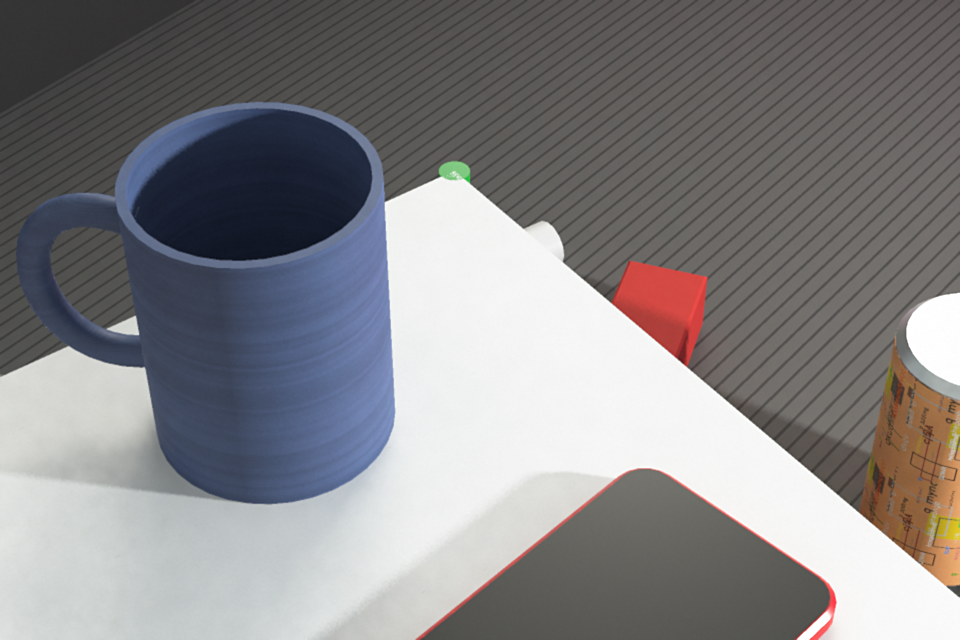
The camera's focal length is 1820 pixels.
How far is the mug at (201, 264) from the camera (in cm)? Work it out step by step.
Actual size ≈ 11.2 cm
Edge pixels: (194, 113), (214, 495)
Size in pixels = √((214 − 194)² + (495 − 113)²) = 383 px
Distance from the camera = focal length × actual size / size in pixels = 1820 × 11.2 / 383 = 53.2 cm
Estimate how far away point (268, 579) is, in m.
0.52
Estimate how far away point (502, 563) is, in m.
0.52
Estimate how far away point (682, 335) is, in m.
0.88
